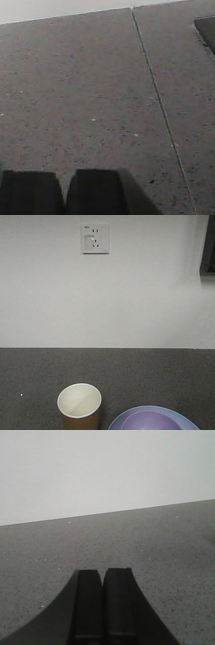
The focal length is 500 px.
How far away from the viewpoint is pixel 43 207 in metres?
0.096

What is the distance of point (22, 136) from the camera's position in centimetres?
37.3

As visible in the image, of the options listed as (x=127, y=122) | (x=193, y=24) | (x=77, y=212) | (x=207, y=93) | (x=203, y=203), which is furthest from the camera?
(x=193, y=24)

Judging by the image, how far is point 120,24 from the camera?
583 mm

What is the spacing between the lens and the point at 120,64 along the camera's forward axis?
0.477 m

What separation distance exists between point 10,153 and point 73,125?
0.177 ft

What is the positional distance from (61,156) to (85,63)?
6.60 inches

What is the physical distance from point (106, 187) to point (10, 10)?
1.891ft

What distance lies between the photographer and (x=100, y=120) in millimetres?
383

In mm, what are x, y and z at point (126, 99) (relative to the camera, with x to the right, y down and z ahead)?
(15, -7, 409)

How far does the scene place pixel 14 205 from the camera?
0.097 meters

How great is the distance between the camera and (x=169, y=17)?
585mm

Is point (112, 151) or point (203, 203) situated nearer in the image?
point (203, 203)

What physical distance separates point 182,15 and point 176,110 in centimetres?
23.4

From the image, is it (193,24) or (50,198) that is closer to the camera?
(50,198)

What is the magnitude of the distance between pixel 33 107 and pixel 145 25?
0.209m

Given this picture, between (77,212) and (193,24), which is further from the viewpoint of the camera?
(193,24)

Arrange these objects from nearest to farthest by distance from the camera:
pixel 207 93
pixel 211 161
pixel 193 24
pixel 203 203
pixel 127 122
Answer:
pixel 203 203
pixel 211 161
pixel 127 122
pixel 207 93
pixel 193 24

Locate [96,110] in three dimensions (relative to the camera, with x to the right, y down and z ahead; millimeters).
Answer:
(-9, 2, 398)

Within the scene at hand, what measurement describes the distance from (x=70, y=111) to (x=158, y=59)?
0.121 meters

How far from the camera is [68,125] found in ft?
1.246

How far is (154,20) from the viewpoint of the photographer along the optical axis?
0.580m

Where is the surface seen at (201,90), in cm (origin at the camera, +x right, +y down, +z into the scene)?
(7.5, -1.4, 40.9)
